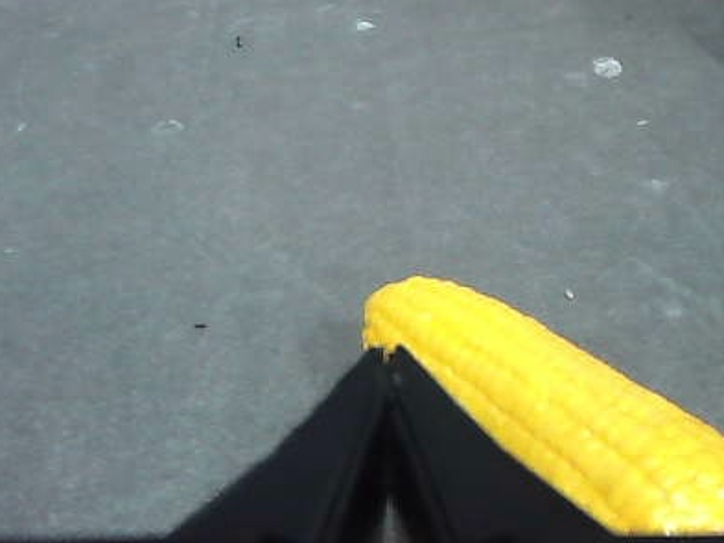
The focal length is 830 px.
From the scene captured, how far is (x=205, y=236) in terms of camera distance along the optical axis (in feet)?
1.131

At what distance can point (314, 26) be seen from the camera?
0.501m

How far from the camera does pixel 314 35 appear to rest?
49.1cm

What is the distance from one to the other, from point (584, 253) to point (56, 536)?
20.4cm

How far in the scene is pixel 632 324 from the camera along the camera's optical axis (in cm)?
29.0

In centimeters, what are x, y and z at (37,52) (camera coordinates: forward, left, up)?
(49.4, 19.2, 13.0)

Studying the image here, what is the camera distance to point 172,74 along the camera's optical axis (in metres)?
0.462

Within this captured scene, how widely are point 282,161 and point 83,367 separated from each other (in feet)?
0.452

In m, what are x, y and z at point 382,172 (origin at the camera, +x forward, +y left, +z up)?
(0.373, -0.009, 0.045)

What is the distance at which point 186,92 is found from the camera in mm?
443

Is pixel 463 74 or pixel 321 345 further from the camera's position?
pixel 463 74

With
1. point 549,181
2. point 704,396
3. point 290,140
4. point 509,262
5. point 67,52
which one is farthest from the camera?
point 67,52

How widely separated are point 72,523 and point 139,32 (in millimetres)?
345

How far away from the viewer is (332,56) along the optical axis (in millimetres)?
470

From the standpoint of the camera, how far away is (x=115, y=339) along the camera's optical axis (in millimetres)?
302

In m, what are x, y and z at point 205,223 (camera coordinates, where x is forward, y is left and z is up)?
(0.352, 0.066, 0.020)

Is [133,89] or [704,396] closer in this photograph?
[704,396]

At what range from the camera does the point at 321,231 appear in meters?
0.343

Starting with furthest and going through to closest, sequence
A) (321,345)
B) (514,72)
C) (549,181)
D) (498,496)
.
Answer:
(514,72) > (549,181) > (321,345) > (498,496)

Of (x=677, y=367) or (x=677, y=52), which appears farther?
(x=677, y=52)

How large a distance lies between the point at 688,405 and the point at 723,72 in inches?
9.21

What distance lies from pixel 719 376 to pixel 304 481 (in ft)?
0.710
